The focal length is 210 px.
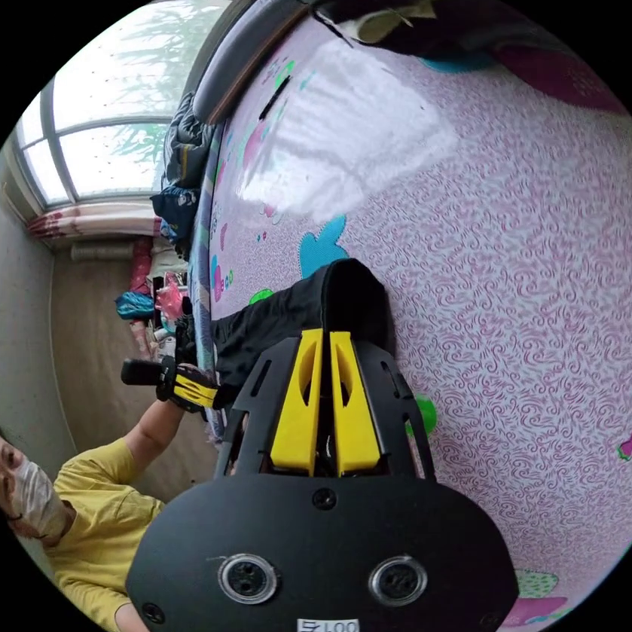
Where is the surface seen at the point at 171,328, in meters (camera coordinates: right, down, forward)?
(-1.270, 0.081, 1.616)

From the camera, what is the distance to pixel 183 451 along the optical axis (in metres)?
2.38

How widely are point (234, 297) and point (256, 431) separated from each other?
505mm

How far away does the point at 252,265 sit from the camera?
1.353ft

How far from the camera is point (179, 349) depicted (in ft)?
3.65

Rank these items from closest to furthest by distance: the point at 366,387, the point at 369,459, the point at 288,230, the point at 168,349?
the point at 369,459 → the point at 366,387 → the point at 288,230 → the point at 168,349

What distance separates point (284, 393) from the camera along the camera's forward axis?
0.253ft

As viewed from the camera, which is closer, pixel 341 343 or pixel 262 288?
pixel 341 343

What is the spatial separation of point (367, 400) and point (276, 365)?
0.04m

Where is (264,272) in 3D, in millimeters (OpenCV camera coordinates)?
(-92, -78, 365)

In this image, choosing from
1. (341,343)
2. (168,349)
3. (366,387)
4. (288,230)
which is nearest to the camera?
(366,387)

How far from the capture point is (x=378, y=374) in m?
0.09

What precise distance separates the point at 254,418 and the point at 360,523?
48 mm

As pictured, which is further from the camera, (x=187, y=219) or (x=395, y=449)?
(x=187, y=219)

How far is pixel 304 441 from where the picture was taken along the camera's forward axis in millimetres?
60

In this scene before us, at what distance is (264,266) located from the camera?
1.193 ft

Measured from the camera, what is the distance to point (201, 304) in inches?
33.92

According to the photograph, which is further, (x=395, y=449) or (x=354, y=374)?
(x=354, y=374)

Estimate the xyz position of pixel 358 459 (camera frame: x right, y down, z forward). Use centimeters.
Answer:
(1.3, 4.4, 5.5)

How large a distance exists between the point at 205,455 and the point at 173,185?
340.0cm

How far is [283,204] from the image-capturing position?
1.003 ft

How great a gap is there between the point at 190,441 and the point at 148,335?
1692 millimetres

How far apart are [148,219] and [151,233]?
0.692 feet
